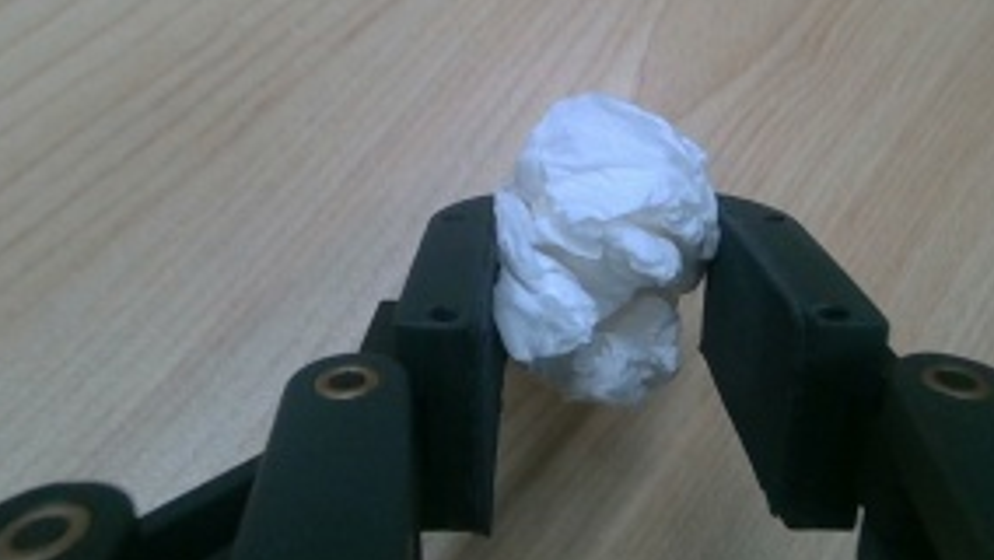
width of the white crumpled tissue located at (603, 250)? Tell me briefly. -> The white crumpled tissue located at (603, 250): about 2.7 cm.
